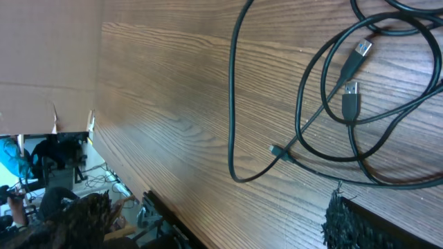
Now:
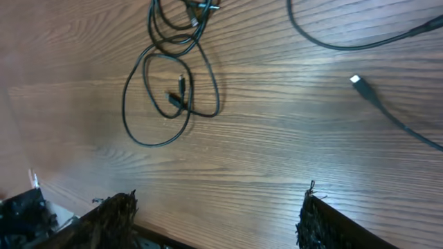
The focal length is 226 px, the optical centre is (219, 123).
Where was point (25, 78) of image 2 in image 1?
[127, 16]
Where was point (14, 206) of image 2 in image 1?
[59, 135]
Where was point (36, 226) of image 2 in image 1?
[68, 159]
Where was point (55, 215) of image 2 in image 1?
[85, 156]
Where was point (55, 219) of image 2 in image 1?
[84, 160]
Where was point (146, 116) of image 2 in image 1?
[274, 106]
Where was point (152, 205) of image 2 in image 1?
[221, 217]
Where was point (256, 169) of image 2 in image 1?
out of view
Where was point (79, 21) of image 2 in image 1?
out of view
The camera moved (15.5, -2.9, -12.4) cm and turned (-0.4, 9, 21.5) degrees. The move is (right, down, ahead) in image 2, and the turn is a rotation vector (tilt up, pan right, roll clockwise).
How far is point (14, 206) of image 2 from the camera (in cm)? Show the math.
Match in image 1: (59, 135)
Lens distortion: small
With the camera's turn undone = (59, 135) rotated by (0.4, -9, -21.5) degrees = (18, 208)
Disparity in x = 18 - 14 = 4 px, too small to triangulate
Depth ≈ 317.6 cm
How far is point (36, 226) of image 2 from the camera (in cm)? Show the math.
Match in image 1: (68, 159)
Lens distortion: small
With the camera's turn undone = (68, 159) rotated by (0.4, -9, -21.5) degrees = (39, 228)
Disparity in x = 39 - 36 = 3 px, too small to triangulate
Depth ≈ 336.2 cm
